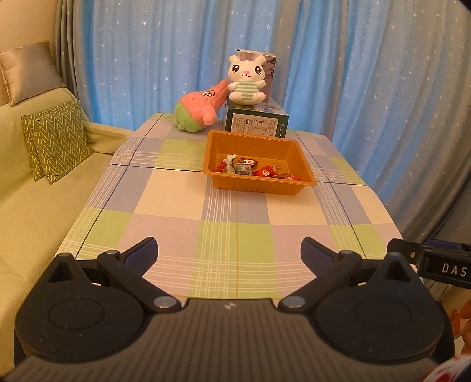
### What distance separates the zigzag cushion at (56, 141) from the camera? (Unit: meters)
0.904 meters.

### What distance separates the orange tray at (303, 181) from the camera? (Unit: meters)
0.505 meters.

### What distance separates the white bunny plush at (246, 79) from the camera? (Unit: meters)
0.654 meters.

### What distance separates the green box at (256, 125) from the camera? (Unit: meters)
0.701 meters.

